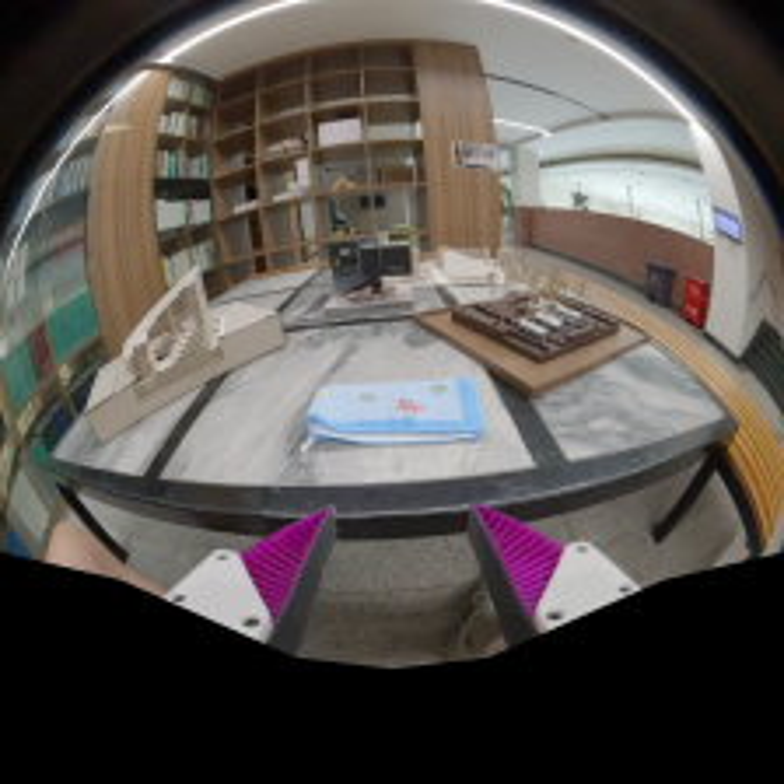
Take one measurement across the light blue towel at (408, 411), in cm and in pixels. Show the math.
Real size ≈ 24.8 cm
Endpoints: (308, 414), (480, 410)
Size in the image = √((480 − 308)² + (414 − 410)²) = 172 px
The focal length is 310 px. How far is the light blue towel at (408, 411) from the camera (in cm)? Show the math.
Distance = focal length × real size / size in the image = 310 × 24.8 / 172 = 44.7 cm
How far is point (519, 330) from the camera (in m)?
0.630
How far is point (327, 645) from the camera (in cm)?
52.7
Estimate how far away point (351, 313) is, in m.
0.887
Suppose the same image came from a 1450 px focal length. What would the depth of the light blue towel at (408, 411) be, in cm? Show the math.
Distance = focal length × real size / size in the image = 1450 × 24.8 / 172 = 209.1 cm
